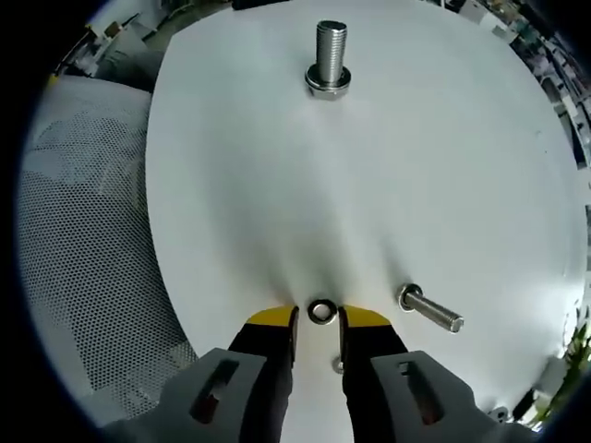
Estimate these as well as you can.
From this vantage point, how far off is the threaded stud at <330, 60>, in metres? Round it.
0.10
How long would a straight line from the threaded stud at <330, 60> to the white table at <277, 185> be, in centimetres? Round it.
10
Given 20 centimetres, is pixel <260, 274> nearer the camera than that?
Yep
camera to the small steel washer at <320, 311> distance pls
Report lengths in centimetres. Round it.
12
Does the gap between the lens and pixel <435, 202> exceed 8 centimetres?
Yep
